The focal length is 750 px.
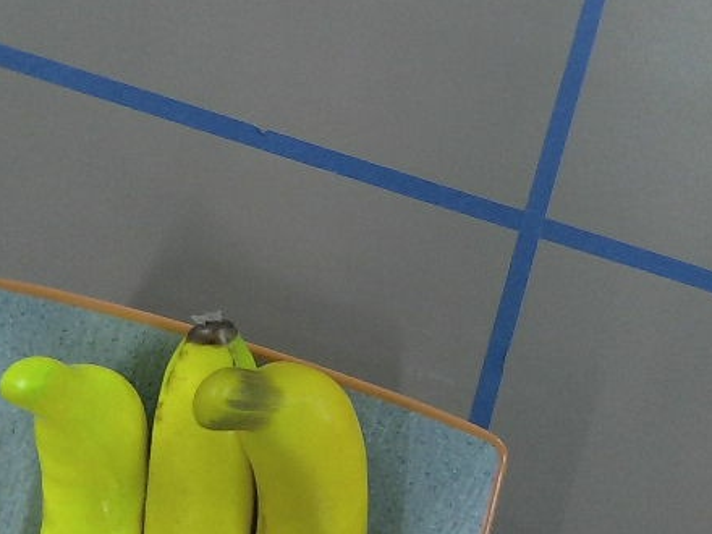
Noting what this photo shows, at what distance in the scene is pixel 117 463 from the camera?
9.83 inches

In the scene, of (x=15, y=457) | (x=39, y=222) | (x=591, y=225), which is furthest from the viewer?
(x=591, y=225)

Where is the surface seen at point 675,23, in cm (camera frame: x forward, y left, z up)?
(37.3, -15.9, 12.1)

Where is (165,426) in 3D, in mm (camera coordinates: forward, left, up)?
(252, 64, -54)

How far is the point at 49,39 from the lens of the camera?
0.345 metres

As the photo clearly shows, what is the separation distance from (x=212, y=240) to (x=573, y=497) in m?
0.204

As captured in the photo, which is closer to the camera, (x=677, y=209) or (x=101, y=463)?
(x=101, y=463)

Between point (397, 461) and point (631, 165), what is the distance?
188mm

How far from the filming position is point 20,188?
1.107 feet

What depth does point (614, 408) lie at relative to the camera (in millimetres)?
352

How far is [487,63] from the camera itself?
36.2 centimetres

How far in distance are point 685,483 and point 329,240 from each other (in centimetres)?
20.2

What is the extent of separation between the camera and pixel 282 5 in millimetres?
356

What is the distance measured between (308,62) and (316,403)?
0.598 ft

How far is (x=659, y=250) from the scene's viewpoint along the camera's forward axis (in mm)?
362

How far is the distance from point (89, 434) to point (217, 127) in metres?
0.160

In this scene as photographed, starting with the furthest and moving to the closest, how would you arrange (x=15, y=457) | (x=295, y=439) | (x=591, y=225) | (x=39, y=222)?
(x=591, y=225)
(x=39, y=222)
(x=15, y=457)
(x=295, y=439)

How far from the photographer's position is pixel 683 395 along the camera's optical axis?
0.356 m

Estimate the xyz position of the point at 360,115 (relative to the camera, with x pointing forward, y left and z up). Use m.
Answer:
(0.354, -0.002, 0.071)

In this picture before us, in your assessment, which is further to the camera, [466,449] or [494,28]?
[494,28]

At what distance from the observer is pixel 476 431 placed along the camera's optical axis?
27.7cm
